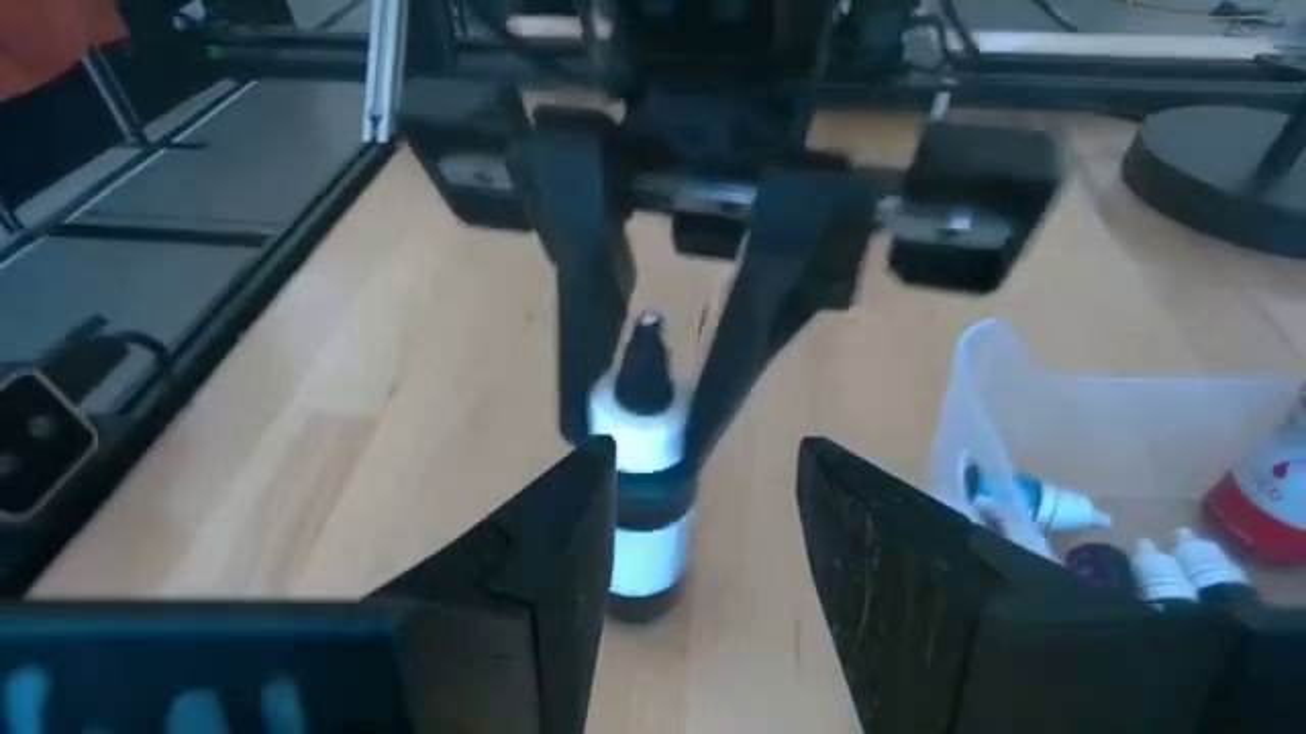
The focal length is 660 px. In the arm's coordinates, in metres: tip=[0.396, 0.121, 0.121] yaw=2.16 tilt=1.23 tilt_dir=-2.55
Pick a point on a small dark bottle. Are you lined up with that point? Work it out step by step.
Small dark bottle: at (637, 400)
Where the gripper would land, going straight down: below the image
Gap right in the image ~ -0.014 m
Gap up in the image ~ 0.046 m
Image right, in the arm's axes = (cos(yaw), sin(yaw)) = (cos(2.16), sin(2.16)) = (-0.556, 0.831)
Image up, in the arm's axes = (-sin(yaw), cos(yaw)) = (-0.831, -0.556)
Move = gap right * image right + gap up * image up = -0.014 * (-0.556, 0.831) + 0.046 * (-0.831, -0.556) = (-0.030, -0.037) m
Target = tip + move = (0.396, 0.121) + (-0.030, -0.037) = (0.366, 0.084) m
Length of the move = sqrt((-0.030)**2 + (-0.037)**2) = 0.048 m
Lined up (within 0.02 m)? 0.048 >= 0.02, so no
